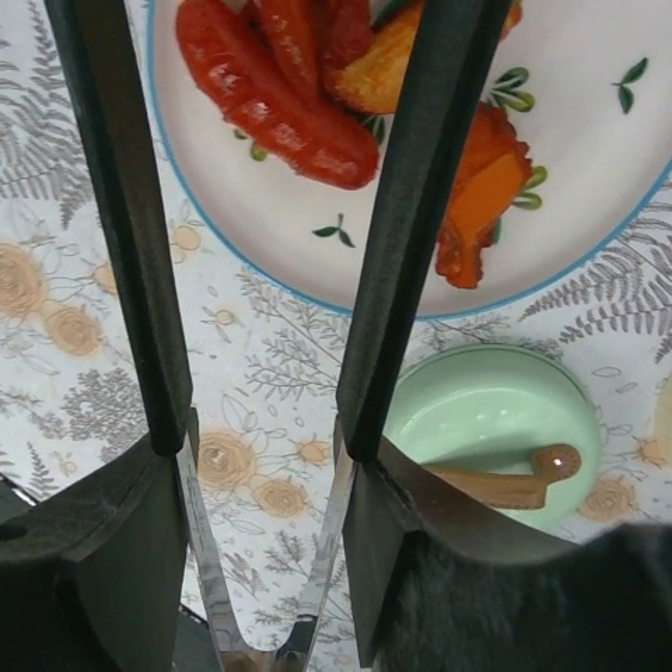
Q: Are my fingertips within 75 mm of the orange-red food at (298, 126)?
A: no
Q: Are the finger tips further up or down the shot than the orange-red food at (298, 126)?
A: down
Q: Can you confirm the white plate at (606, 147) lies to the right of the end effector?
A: yes
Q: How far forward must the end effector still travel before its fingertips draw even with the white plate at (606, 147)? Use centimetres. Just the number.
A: 13
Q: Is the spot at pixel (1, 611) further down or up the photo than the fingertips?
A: down
